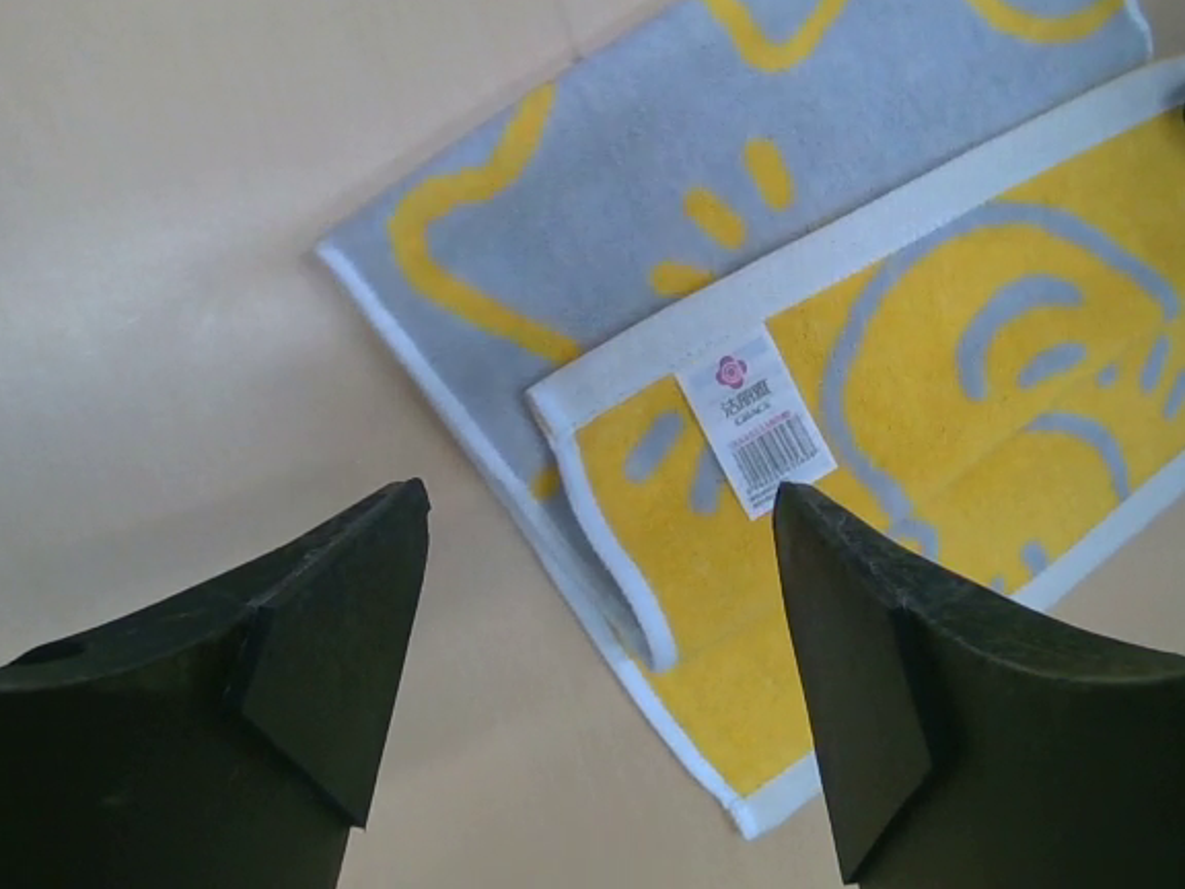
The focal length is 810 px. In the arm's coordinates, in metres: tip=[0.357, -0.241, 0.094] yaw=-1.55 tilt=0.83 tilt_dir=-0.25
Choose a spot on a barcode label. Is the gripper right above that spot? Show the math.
Barcode label: pixel (758, 435)
Where the gripper would land: (537, 444)
Gap right in the image ~ 0.064 m
Gap up in the image ~ 0.000 m
Image right, in the arm's axes = (cos(yaw), sin(yaw)) = (cos(-1.55), sin(-1.55)) = (0.021, -1.000)
Image up, in the arm's axes = (-sin(yaw), cos(yaw)) = (1.000, 0.021)
Move = gap right * image right + gap up * image up = 0.064 * (0.021, -1.000) + 0.000 * (1.000, 0.021) = (0.001, -0.064) m
Target = tip + move = (0.357, -0.241) + (0.001, -0.064) = (0.358, -0.305) m
Length of the move = sqrt(0.001**2 + (-0.064)**2) = 0.064 m
Lined up (within 0.02 m)? 0.064 >= 0.02, so no
